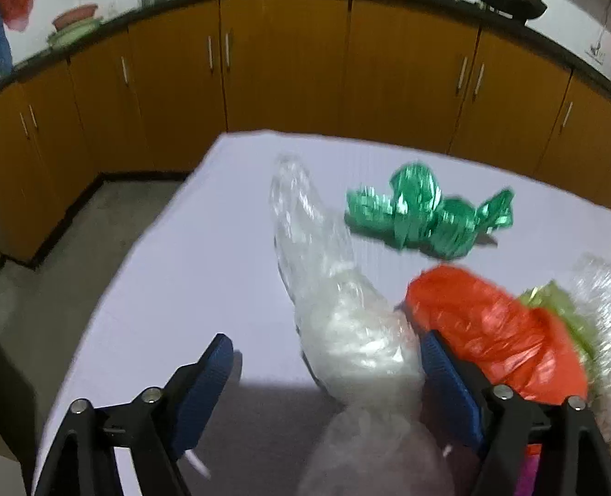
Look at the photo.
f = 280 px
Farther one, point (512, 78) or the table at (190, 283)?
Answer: point (512, 78)
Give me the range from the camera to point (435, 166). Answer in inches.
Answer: 9.6 inches
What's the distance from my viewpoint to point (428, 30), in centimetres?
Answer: 56.3 centimetres
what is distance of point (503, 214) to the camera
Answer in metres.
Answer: 0.147 metres
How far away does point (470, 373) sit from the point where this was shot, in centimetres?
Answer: 7.3 centimetres
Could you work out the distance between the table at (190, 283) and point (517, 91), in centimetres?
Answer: 100.1 centimetres
